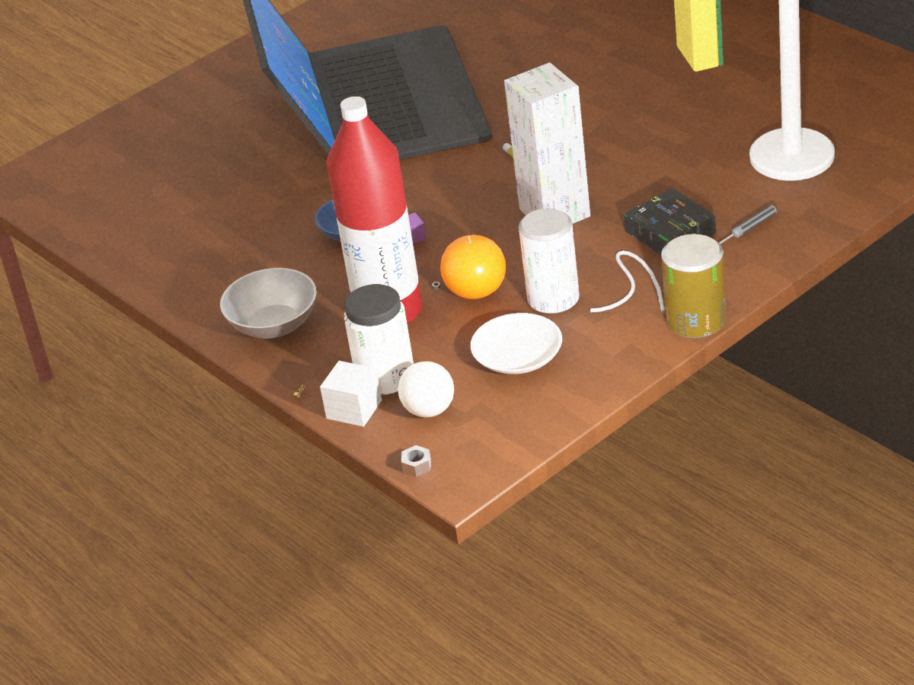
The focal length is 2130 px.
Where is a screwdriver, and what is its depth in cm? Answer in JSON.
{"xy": [752, 222], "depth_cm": 276.5}
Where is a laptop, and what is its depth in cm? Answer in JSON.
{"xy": [381, 71], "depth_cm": 316.1}
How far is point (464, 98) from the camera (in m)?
3.078
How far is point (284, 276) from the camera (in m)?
2.756
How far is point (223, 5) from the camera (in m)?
5.000
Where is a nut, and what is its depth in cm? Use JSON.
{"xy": [415, 456], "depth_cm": 249.6}
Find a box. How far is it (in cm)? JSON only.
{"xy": [548, 142], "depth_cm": 273.5}
